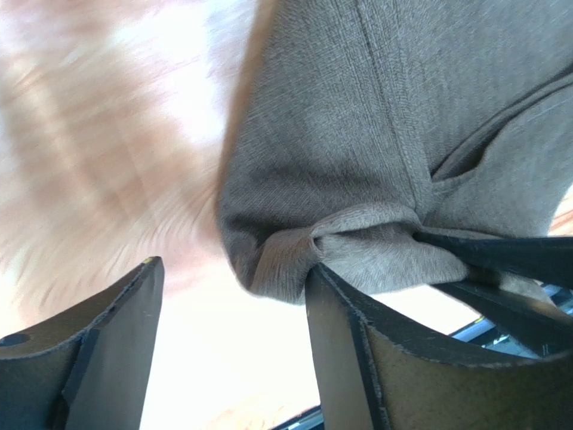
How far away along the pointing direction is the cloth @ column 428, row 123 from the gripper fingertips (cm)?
Around 8 centimetres forward.
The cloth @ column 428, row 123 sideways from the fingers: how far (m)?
I'd say 0.09 metres right.
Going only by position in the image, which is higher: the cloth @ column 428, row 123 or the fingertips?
The cloth @ column 428, row 123 is higher in the image.
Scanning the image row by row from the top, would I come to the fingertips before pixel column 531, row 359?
Yes.
